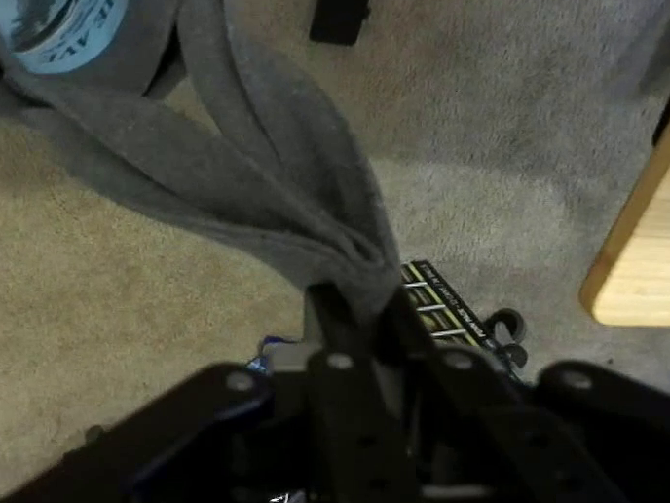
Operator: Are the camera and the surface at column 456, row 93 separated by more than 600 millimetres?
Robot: yes
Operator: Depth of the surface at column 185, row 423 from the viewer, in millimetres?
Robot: roughly 106 millimetres
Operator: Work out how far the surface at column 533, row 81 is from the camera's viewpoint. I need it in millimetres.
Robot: roughly 1379 millimetres
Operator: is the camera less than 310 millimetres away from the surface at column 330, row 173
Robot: yes
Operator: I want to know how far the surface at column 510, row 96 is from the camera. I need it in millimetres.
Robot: roughly 1381 millimetres
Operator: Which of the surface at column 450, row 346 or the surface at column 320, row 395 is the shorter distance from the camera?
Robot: the surface at column 320, row 395
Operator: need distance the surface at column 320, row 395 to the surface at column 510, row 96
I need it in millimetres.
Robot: roughly 1342 millimetres
